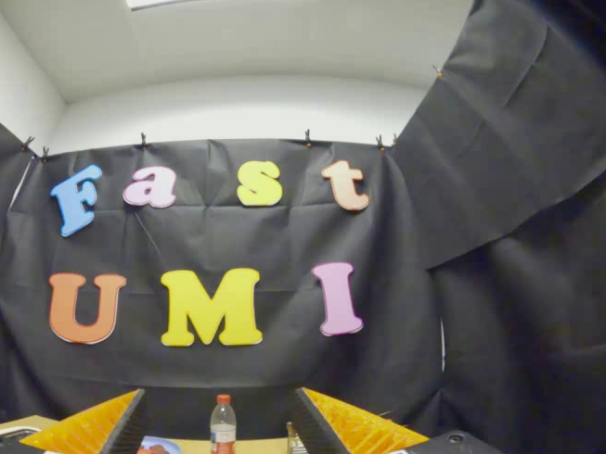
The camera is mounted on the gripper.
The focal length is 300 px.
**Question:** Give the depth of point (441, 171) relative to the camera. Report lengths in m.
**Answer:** 1.124 metres

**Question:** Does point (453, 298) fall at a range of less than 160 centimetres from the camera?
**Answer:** Yes

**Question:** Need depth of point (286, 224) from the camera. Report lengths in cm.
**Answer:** 123.1 centimetres

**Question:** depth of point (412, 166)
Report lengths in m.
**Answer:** 1.316 metres

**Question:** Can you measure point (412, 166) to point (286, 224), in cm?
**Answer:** 68.0 centimetres

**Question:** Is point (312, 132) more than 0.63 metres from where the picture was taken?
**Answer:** Yes

